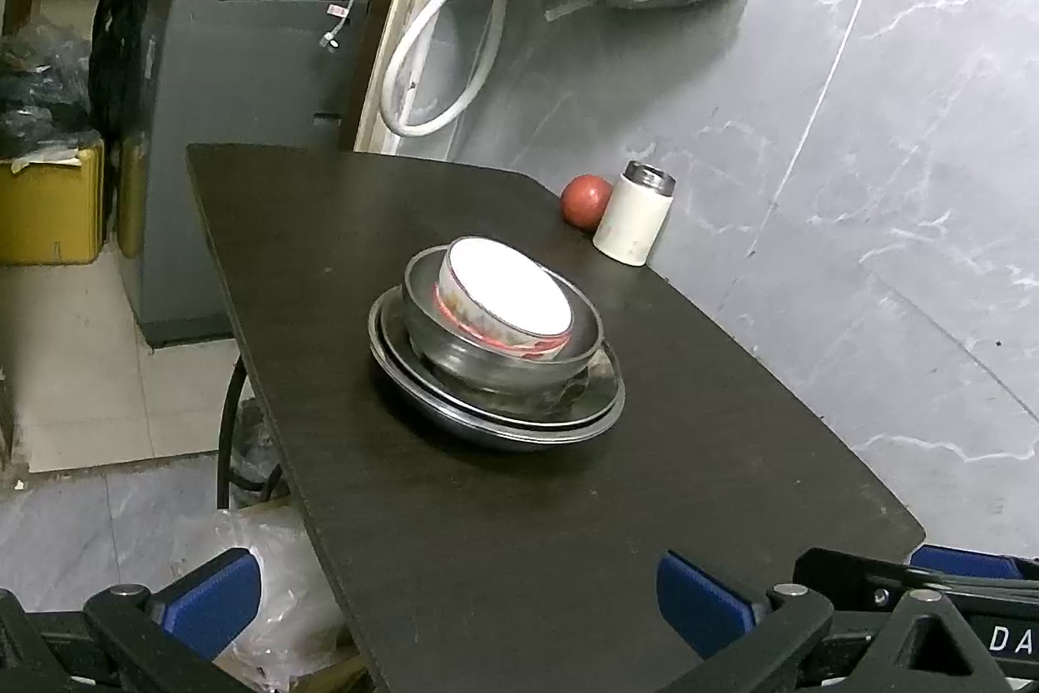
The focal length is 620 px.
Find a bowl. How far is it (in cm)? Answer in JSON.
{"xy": [495, 290], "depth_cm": 34.9}
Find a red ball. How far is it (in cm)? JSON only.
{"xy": [587, 193], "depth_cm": 68.6}
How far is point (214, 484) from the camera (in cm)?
119.9
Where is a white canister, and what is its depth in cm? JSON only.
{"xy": [643, 193], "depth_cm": 62.7}
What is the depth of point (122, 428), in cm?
122.0
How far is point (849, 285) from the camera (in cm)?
48.7
